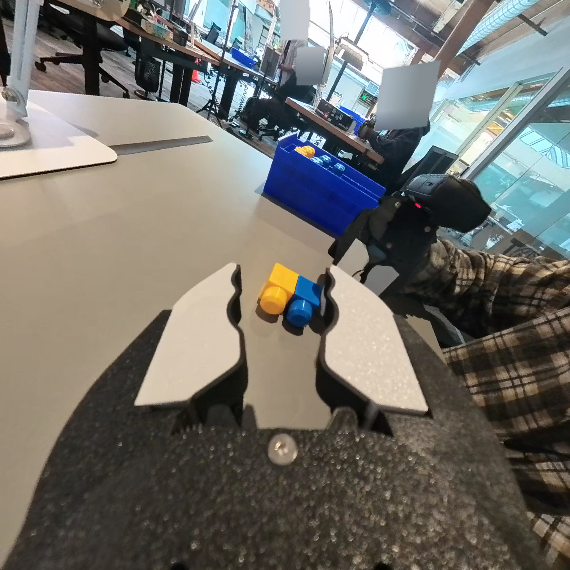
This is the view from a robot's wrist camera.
what is distance of the spot at <243, 119> to the camera
a. 166.1 inches b. 107.7 inches c. 256.3 inches
Answer: a.
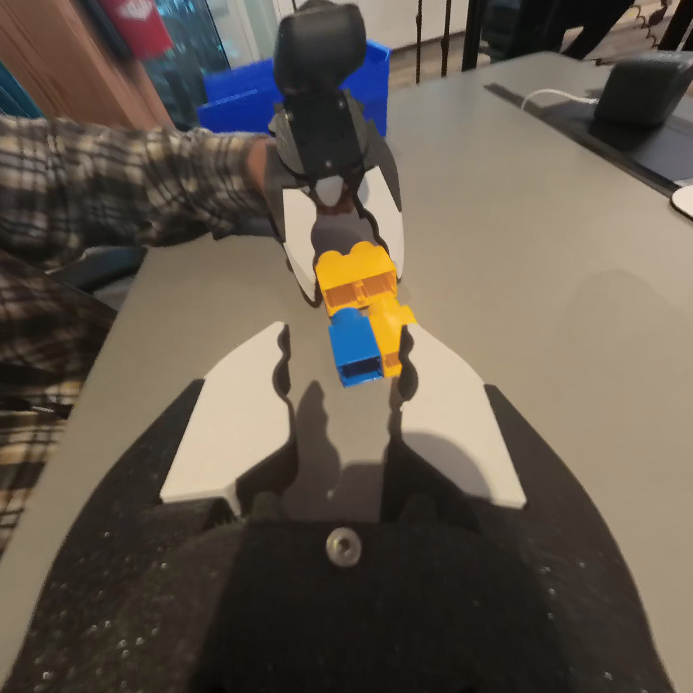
what is distance of the spot at <157, 444> to the camera
a. 1.3 inches b. 2.8 inches
Answer: b.
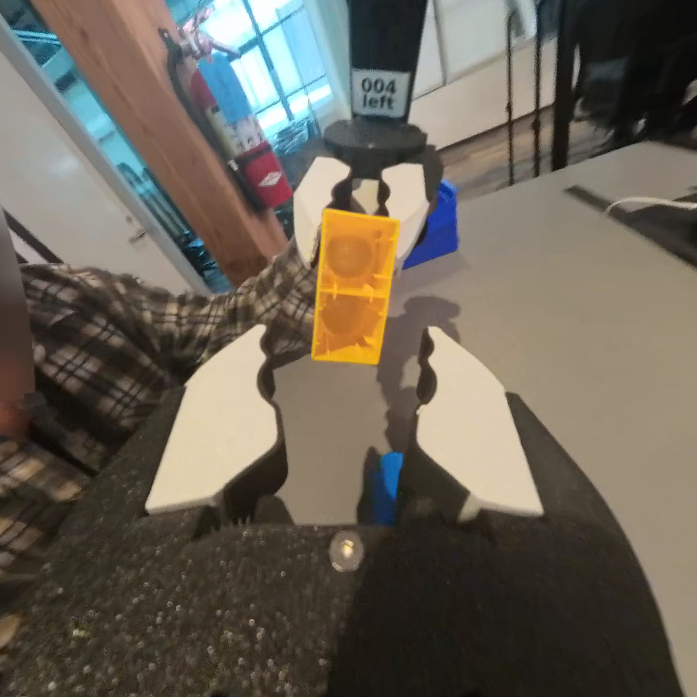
what is distance of the spot at <657, 65> to the camera
a. 58.2 inches b. 13.1 inches c. 27.6 inches
Answer: a.
